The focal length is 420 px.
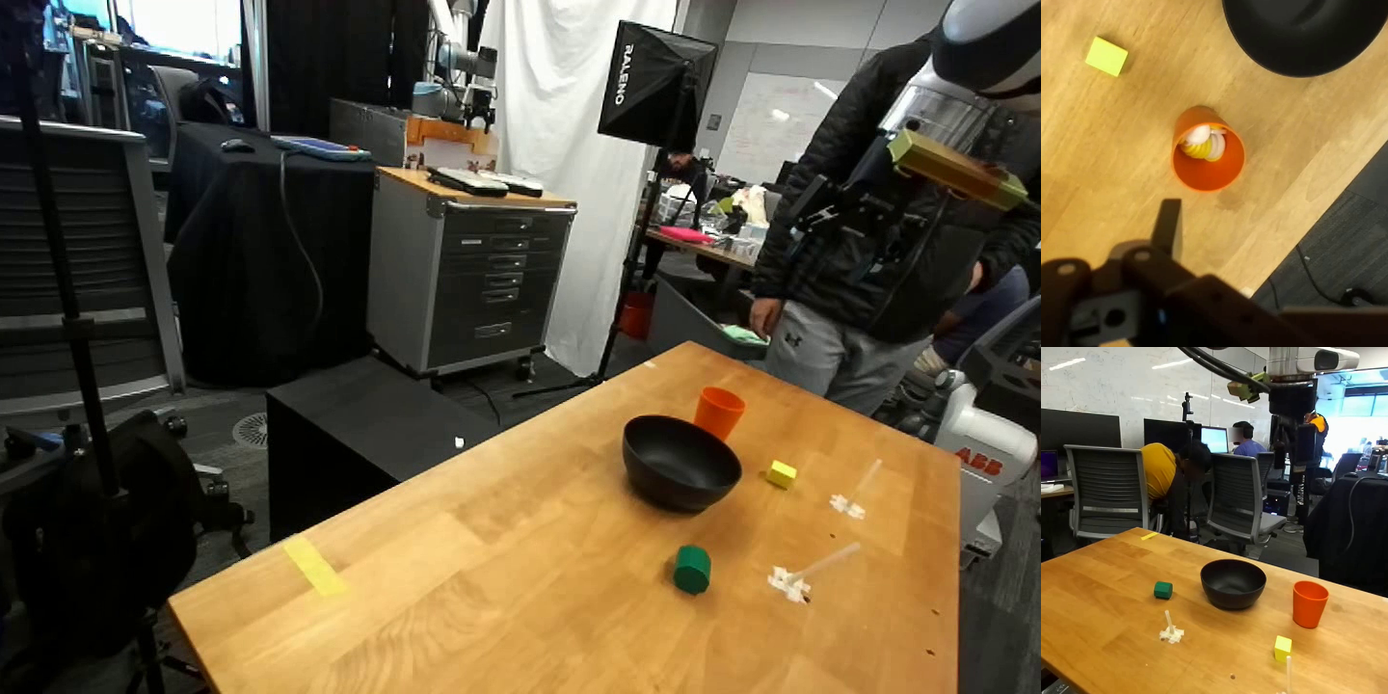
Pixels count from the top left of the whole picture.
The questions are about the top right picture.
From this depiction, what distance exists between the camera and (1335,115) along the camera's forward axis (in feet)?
1.719

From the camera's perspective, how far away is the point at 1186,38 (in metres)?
0.452

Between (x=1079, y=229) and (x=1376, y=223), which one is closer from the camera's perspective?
(x=1079, y=229)

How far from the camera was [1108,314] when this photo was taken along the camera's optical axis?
0.375 feet

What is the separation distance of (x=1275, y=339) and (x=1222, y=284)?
22mm

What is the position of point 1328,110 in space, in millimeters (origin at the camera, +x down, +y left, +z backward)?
(-77, -140, -519)

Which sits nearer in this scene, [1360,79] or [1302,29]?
[1302,29]

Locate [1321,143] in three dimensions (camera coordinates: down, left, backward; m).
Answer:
(-0.039, -0.135, -0.539)

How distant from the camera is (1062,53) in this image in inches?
17.28

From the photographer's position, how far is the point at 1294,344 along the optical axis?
76 mm

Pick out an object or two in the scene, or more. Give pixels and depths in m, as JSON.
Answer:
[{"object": "cup", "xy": [1212, 176], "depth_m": 0.466}]

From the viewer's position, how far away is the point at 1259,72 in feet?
1.585

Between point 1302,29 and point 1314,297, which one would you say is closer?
point 1302,29

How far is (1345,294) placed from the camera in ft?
5.656

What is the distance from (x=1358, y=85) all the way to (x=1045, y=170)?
38.5 centimetres

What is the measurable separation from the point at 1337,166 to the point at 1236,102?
0.168 meters

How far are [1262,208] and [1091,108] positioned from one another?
255mm

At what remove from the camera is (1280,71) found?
417 mm
